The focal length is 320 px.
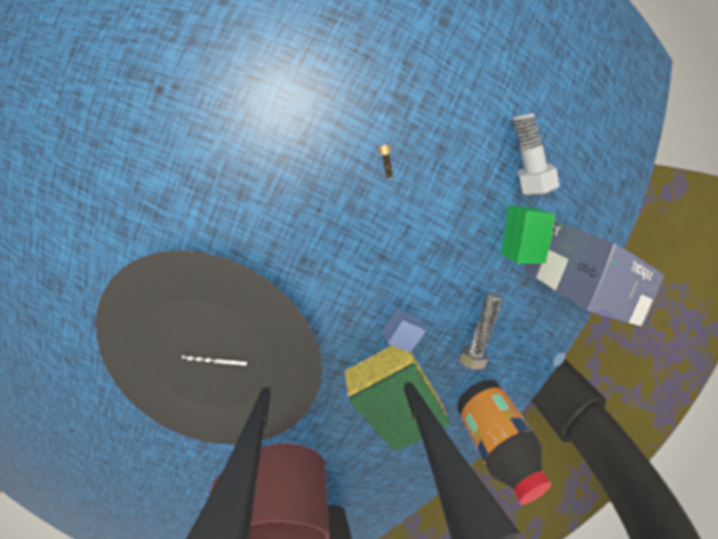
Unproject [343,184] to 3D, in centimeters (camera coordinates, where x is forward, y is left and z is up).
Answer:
(22.3, 1.0, 6.0)

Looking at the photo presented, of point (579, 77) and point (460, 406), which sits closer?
point (579, 77)

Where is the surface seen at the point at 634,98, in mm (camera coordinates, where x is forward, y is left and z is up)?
(233, -317, 175)

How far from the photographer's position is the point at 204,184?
0.207 m

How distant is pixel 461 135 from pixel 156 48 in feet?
0.790

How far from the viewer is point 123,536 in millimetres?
403

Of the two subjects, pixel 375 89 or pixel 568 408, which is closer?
pixel 375 89

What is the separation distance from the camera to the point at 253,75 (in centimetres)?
18.6

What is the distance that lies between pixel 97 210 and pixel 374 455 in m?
0.374

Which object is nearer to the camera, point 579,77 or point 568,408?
point 579,77

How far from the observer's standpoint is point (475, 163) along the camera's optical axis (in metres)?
0.232

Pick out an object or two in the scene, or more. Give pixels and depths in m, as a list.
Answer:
- plate (212, 325): 0.242 m
- block (403, 329): 0.246 m
- sponge (388, 397): 0.247 m
- bolt (386, 160): 0.215 m

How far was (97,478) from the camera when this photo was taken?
1.037 feet

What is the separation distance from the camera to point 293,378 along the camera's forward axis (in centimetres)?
26.2

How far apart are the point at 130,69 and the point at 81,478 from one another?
1.999ft

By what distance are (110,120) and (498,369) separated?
42.4 cm

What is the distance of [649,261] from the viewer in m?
0.482

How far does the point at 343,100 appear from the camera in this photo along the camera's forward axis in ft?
0.664
